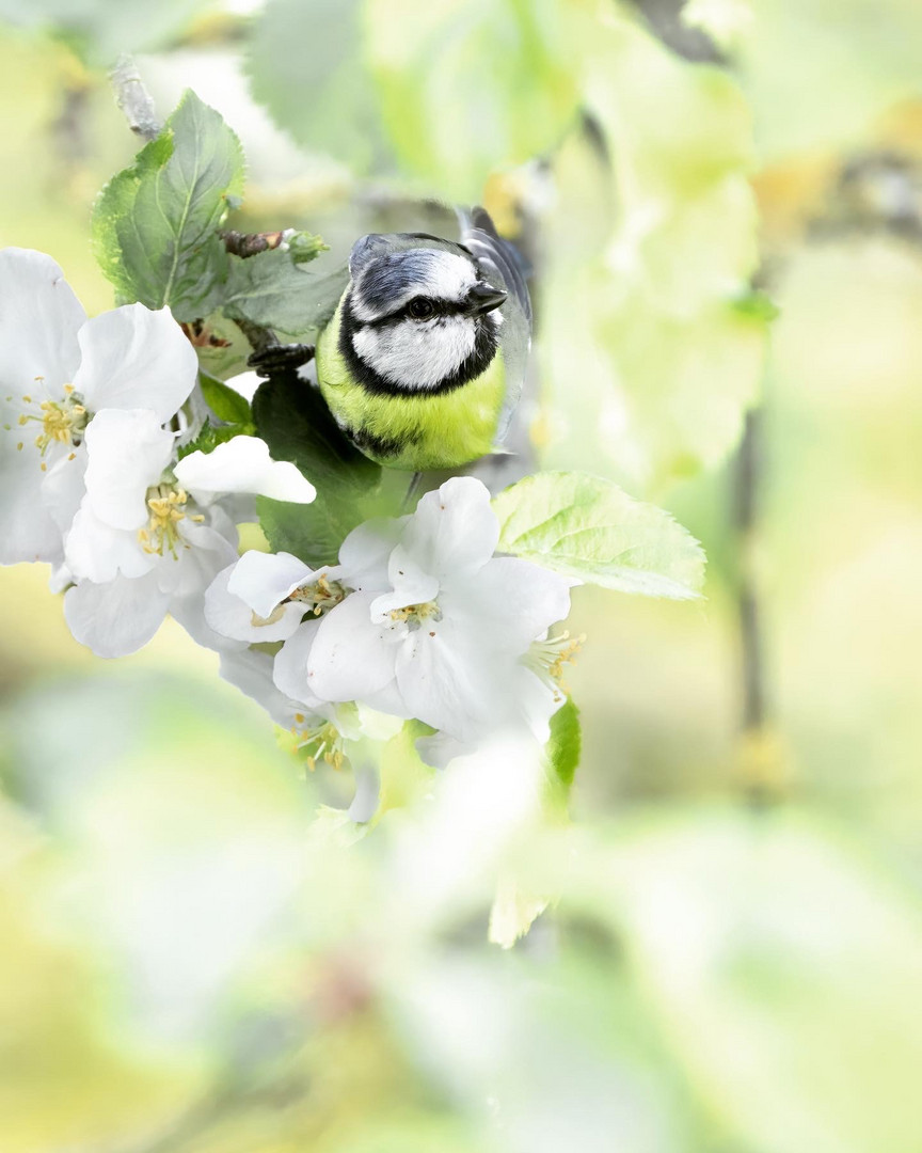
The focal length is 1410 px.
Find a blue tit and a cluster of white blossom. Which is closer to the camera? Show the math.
Blue tit: pixel (428, 347), depth ≈ 31.5 cm
Cluster of white blossom: pixel (402, 625), depth ≈ 24.3 cm
Compare the depths: 24.3 < 31.5
Closer to the camera: cluster of white blossom
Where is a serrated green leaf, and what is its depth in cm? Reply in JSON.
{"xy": [173, 214], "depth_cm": 24.1}
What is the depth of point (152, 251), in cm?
24.2
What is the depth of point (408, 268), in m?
0.296
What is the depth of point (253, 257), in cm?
24.7
